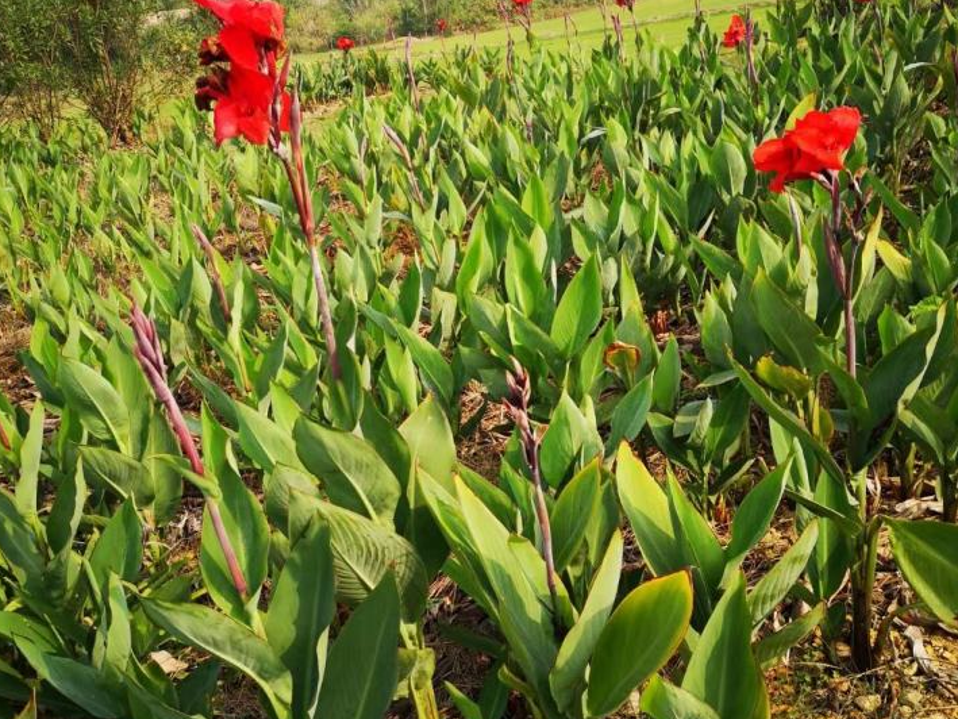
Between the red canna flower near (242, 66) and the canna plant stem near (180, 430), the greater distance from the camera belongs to the red canna flower.
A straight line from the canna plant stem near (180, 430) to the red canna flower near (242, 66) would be 54.6 cm long.
